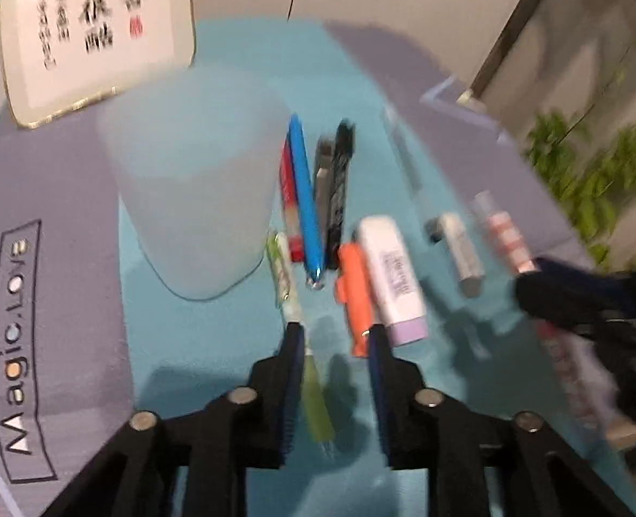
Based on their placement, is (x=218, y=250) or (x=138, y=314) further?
(x=138, y=314)

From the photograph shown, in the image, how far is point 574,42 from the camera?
0.479 meters

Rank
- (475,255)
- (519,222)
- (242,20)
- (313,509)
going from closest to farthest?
(313,509), (475,255), (519,222), (242,20)

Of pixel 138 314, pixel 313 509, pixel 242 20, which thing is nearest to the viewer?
pixel 313 509

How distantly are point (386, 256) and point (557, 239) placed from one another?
20.9 centimetres

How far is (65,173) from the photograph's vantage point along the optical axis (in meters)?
0.188

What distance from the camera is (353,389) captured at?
16.1cm

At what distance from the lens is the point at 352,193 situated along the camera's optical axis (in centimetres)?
23.1

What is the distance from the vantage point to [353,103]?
0.954 feet

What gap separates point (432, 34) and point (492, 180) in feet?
1.838

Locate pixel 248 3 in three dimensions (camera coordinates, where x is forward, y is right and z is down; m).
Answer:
(0.471, -0.140, -0.471)

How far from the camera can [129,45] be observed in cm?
21.8

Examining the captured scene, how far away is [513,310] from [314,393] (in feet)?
0.512

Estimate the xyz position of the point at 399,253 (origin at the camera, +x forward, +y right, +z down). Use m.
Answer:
(0.187, 0.047, -0.003)

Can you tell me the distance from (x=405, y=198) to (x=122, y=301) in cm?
20.4

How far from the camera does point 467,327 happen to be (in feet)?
0.634

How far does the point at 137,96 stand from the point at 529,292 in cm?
18.3

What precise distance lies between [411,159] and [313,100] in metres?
0.105

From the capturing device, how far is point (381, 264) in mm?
184

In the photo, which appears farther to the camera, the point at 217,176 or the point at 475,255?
the point at 475,255

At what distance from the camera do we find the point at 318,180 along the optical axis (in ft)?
0.731

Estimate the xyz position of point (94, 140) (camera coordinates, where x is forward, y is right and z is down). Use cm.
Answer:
(20.8, -18.1, -9.1)

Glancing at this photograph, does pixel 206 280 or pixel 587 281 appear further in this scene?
pixel 206 280
